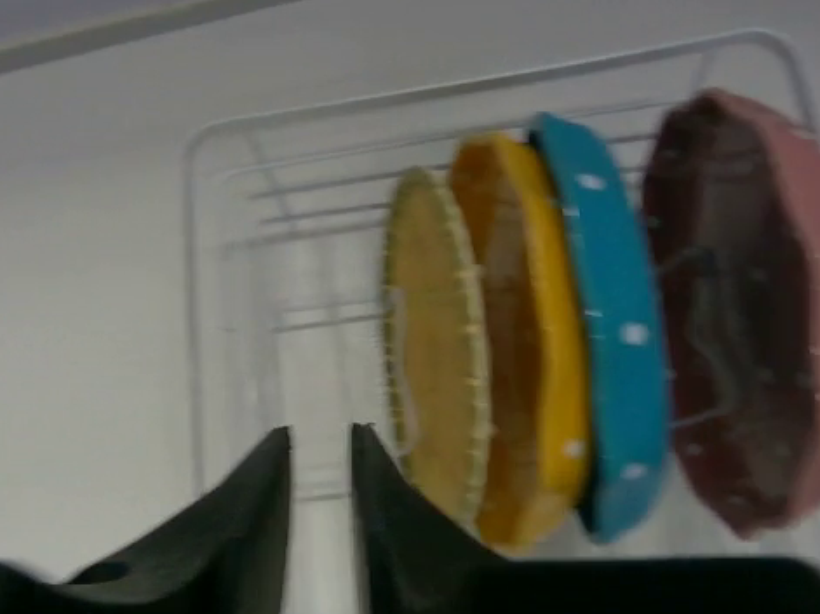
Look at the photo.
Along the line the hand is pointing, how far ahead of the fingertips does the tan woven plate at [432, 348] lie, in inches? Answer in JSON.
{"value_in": 5.1}
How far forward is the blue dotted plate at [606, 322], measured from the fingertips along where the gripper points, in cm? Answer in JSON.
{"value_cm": 7.0}
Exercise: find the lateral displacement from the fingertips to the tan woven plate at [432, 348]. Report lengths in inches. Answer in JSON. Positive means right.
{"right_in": 1.9}
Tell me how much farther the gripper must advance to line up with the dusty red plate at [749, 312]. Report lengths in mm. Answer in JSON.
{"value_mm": 119}
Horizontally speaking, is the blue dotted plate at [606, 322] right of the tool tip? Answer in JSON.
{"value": true}
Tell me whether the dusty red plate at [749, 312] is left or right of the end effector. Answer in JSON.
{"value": "right"}
